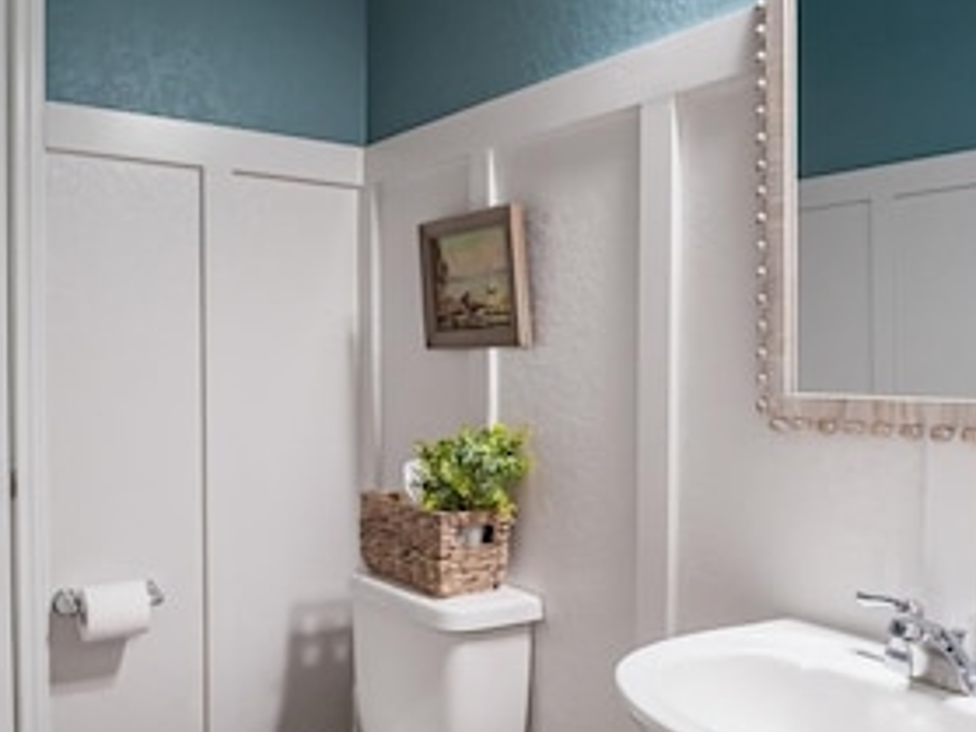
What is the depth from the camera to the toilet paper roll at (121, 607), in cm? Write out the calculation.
Edge pixels: (81, 610), (153, 610)
Actual size across the view ≈ 14.9 cm
Size in the image = 153 - 81 = 72 px
Focal length ≈ 920 px
Distance = focal length · actual size / size in the image = 920 · 14.9 / 72 = 190.4 cm
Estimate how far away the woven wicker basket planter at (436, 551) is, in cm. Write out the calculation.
Edge pixels: (358, 533), (509, 567)
Actual size across the view ≈ 29.7 cm
Size in the image = √((509 - 358)² + (567 - 533)²) = 155 px
Distance = focal length · actual size / size in the image = 920 · 29.7 / 155 = 176.3 cm
